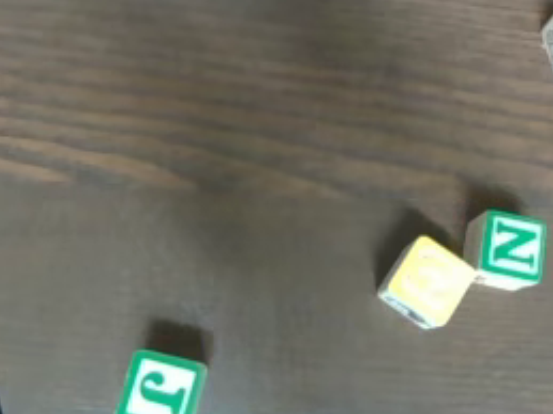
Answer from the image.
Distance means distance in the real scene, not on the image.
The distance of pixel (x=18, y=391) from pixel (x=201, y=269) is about 9.6 cm.
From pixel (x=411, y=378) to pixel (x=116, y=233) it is 15.5 cm.
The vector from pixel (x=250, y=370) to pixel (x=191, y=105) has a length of 13.3 cm.
